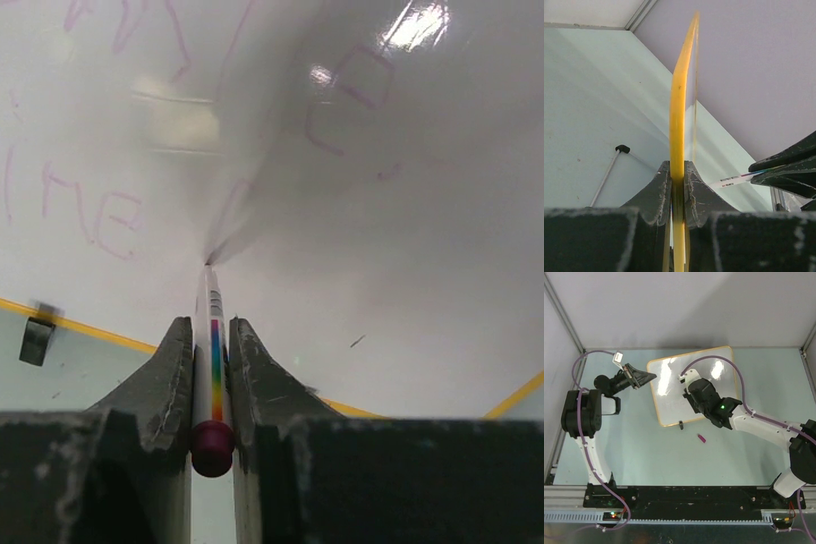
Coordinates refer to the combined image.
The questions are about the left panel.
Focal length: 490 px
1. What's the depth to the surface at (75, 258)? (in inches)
8.8
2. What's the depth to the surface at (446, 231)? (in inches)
8.5
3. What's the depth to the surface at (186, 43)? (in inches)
6.5
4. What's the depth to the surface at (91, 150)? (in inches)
7.4
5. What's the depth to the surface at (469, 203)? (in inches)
8.2
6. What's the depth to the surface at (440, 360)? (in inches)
10.6
